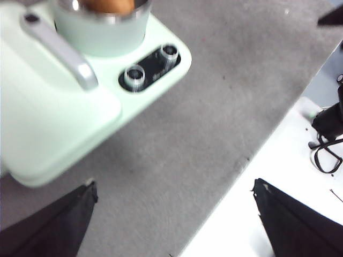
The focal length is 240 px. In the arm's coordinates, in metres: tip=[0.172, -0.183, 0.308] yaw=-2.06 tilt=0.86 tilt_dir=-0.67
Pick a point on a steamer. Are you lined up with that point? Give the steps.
Steamer: at (102, 26)
Going straight down, the gripper lands at: (139, 233)
Offset right in the picture ≈ -0.077 m
Offset up in the picture ≈ 0.255 m
Picture right, in the arm's axes = (cos(yaw), sin(yaw)) = (cos(-2.06), sin(-2.06)) = (-0.470, -0.883)
Picture up, in the arm's axes = (-sin(yaw), cos(yaw)) = (0.883, -0.470)
Move = offset right · picture right + offset up · picture up = -0.077 · (-0.470, -0.883) + 0.255 · (0.883, -0.470) = (0.261, -0.052) m
New position = tip + move = (0.172, -0.183) + (0.261, -0.052) = (0.433, -0.235) m
Length of the move = √(0.261² + (-0.052)²) = 0.266 m
Lined up (within 0.02 m)? 0.266 ≥ 0.02, so no
